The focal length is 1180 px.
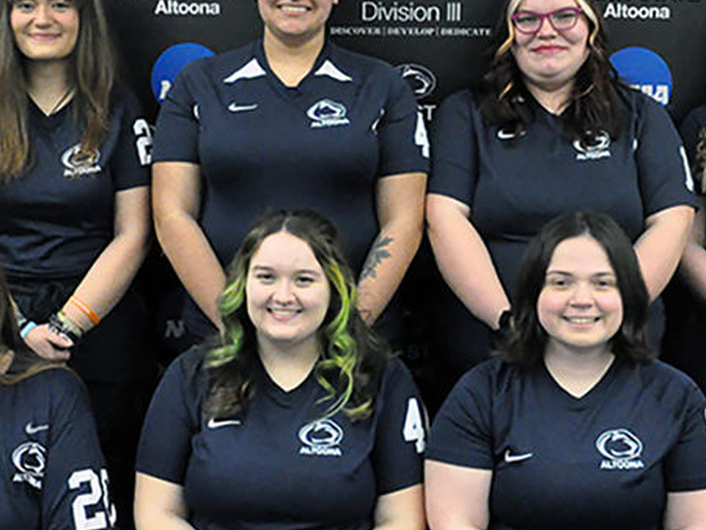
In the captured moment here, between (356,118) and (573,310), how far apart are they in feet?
2.81

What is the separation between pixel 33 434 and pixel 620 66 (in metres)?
1.81

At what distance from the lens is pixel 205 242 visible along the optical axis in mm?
2677

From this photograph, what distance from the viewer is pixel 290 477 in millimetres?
2063

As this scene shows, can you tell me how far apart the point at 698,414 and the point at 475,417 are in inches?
15.6

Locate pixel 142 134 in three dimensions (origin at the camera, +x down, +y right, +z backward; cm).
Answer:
(-31, -50, -284)

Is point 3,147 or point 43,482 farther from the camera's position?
point 3,147

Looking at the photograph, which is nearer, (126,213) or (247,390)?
(247,390)

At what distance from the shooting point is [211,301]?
265cm

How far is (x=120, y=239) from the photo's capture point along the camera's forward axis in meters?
2.77

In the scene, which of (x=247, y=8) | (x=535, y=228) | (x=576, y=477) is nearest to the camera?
(x=576, y=477)

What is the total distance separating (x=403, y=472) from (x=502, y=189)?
0.77 meters

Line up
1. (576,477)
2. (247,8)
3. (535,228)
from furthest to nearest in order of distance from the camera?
1. (247,8)
2. (535,228)
3. (576,477)

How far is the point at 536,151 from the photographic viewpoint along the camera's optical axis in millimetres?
2639

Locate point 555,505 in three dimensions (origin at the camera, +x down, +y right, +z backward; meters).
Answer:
(0.42, 0.35, -2.02)

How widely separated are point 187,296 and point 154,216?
0.22 metres

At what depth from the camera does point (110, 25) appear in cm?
309

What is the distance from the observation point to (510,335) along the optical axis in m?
2.14

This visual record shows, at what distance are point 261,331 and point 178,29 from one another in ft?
4.16

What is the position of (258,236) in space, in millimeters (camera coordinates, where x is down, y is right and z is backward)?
(-51, -171, -2146)

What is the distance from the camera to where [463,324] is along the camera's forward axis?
279 cm

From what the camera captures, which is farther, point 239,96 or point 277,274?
point 239,96

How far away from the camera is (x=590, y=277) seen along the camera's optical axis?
2048 millimetres
